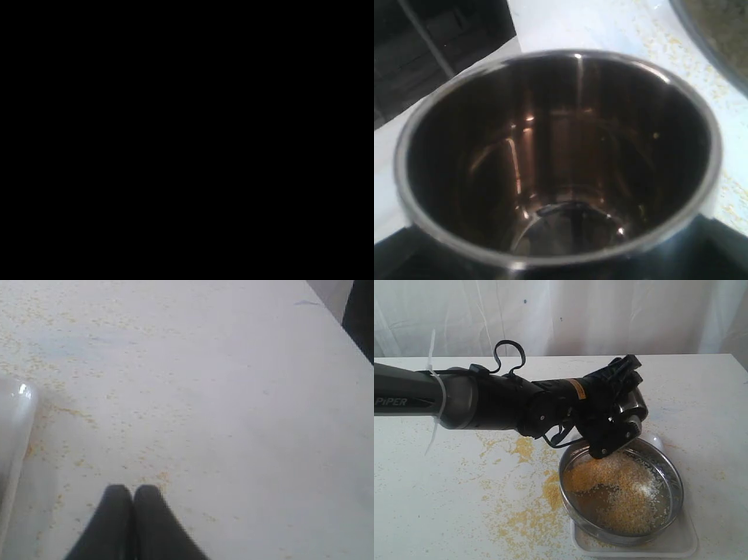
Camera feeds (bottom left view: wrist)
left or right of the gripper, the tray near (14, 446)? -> Left
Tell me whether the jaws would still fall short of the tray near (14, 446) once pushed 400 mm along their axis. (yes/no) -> No
